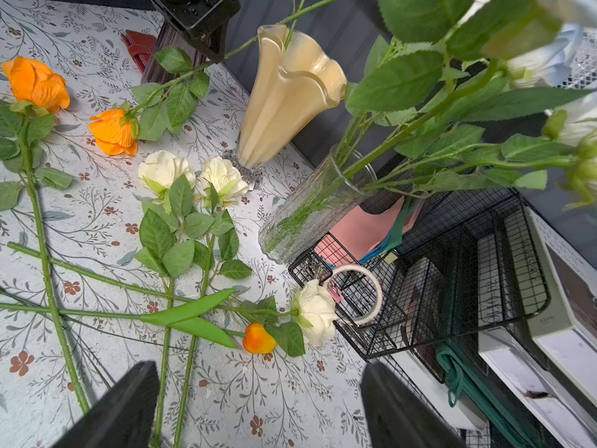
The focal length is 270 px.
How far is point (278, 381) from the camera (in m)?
0.366
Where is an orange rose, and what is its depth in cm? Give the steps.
Pixel: (37, 84)
Opposite edges: (29, 101), (43, 63)
Apparent size = √((43 − 29)² + (101 − 63)²) = 40 px
Physical size ≈ 5.3 cm
Depth = focal length × physical size ÷ apparent size = 270 × 5.3 ÷ 40 = 35.8 cm
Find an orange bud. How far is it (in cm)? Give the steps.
Pixel: (113, 135)
Opposite edges: (96, 143), (132, 127)
Apparent size = √((132 − 96)² + (143 − 127)²) = 39 px
Physical size ≈ 5.6 cm
Depth = focal length × physical size ÷ apparent size = 270 × 5.6 ÷ 39 = 38.8 cm
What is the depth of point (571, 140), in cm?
23.9
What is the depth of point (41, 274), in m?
0.295
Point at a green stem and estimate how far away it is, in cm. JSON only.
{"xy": [23, 130], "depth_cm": 34.7}
